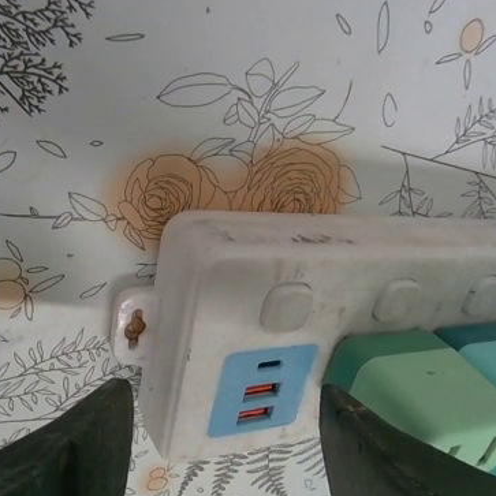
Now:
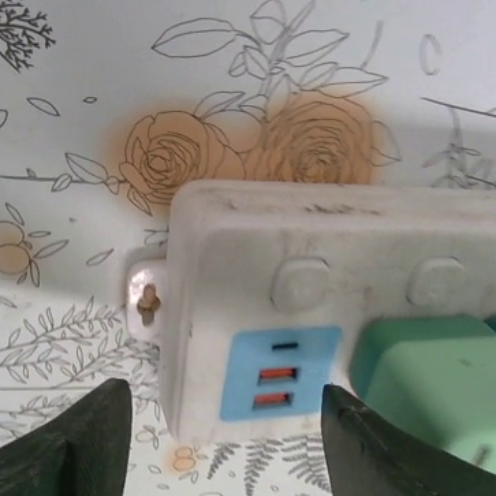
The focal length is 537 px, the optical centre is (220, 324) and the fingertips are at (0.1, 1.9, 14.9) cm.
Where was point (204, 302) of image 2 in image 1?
[202, 327]
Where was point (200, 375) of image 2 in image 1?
[193, 395]
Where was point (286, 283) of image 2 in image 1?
[275, 307]
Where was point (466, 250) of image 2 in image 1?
[423, 272]
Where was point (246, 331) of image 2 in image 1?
[237, 352]
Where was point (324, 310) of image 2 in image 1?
[305, 330]
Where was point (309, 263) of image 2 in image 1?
[296, 287]
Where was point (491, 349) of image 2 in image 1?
[447, 358]
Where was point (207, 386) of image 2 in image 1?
[198, 405]
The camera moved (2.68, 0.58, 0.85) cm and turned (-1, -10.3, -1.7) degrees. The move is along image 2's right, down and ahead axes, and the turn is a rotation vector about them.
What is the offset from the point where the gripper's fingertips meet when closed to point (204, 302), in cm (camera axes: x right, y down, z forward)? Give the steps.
Match in image 1: (202, 327)
Lens distortion: small
Without the rotation = (202, 327) rotated by (1, 10.3, 1.7) degrees = (299, 318)
Parallax in x = 299 - 204 = 95 px
Pixels from centre = 299 - 220 = 79 px
Depth = (focal length * move right - pixels from centre * move ahead) / parallax = (537 * 2.68 - 79 * 0.85) / 95 = (1439.16 - 67.15) / 95 = 1372.01 / 95 = 14.4 cm
Right of the camera = (x - centre x) * depth / focal length = (204 - 220) * 14.4 / 537 = -0.4 cm
Down from the camera = (y - centre y) * depth / focal length = (302 - 324) * 14.4 / 537 = -0.6 cm
From the fingertips = (right, down, depth) - fingertips = (-0.4, -0.6, 14.4) - (0.1, 1.9, 14.9) = (-0.5, -2.5, -0.5) cm
Between the fingers? no
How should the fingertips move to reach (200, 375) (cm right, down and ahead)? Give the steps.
Match in image 1: (193, 395)
Lens distortion: small
Without the rotation = (193, 395) rotated by (1, 10.3, 1.7) degrees = (288, 387)
Parallax in x = 288 - 200 = 88 px
Pixels from centre = 288 - 220 = 68 px
Depth = (focal length * move right - pixels from centre * move ahead) / parallax = (537 * 2.68 - 68 * 0.85) / 88 = (1439.16 - 57.8) / 88 = 1381.36 / 88 = 15.7 cm
Right of the camera = (x - centre x) * depth / focal length = (200 - 220) * 15.7 / 537 = -0.6 cm
Down from the camera = (y - centre y) * depth / focal length = (375 - 324) * 15.7 / 537 = 1.5 cm
From the fingertips = (right, down, depth) - fingertips = (-0.6, 1.5, 15.7) - (0.1, 1.9, 14.9) = (-0.7, -0.4, 0.8) cm
Between the fingers? maybe
